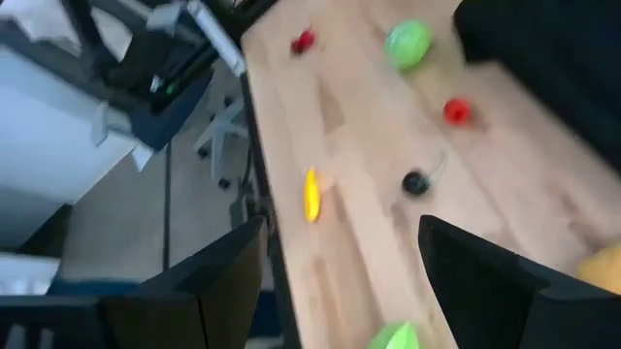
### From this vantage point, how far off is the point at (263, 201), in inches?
Roughly 16.1 inches.

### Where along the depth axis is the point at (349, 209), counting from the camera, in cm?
Roughly 34.3 centimetres.

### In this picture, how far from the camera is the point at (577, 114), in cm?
Roughly 23.7 centimetres.

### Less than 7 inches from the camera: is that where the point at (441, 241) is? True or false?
True.

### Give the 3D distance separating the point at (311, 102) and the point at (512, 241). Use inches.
Roughly 11.7 inches.

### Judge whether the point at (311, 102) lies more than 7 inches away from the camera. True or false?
True.

